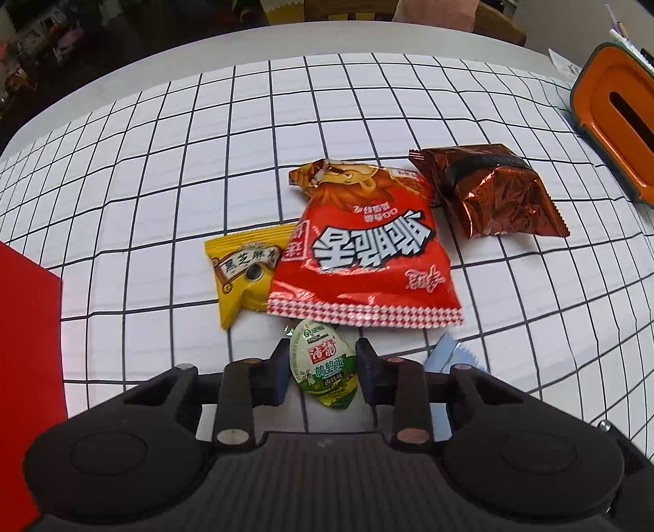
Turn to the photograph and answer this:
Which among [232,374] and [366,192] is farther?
[366,192]

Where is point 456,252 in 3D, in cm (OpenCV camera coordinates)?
(8.5, -0.9, 18.9)

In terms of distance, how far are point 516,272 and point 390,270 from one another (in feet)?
0.349

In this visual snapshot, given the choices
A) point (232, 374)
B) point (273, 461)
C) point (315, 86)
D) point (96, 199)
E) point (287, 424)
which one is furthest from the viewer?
point (315, 86)

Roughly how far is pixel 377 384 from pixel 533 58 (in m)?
0.541

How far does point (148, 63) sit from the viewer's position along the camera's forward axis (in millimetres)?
289

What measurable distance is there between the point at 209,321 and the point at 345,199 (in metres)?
0.104

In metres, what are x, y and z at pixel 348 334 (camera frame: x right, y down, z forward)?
(0.012, 0.037, 0.166)

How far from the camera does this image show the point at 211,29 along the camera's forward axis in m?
1.623

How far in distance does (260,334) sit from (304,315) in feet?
0.118

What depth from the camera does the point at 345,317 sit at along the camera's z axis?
0.148m

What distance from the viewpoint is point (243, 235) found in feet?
0.566

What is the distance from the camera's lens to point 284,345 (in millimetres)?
132

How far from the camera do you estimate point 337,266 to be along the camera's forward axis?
0.149m

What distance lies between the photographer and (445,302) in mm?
153

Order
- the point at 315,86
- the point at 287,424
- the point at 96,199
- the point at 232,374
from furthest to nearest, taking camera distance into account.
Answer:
the point at 315,86 → the point at 96,199 → the point at 287,424 → the point at 232,374

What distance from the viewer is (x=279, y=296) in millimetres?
148

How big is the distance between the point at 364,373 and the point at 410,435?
53mm

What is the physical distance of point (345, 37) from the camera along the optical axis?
11.66 inches

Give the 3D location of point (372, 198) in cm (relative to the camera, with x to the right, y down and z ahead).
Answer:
(2.5, -3.8, 16.7)

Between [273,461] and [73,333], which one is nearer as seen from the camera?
[273,461]

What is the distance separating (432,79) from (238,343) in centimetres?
30.3

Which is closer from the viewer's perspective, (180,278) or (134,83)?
(180,278)
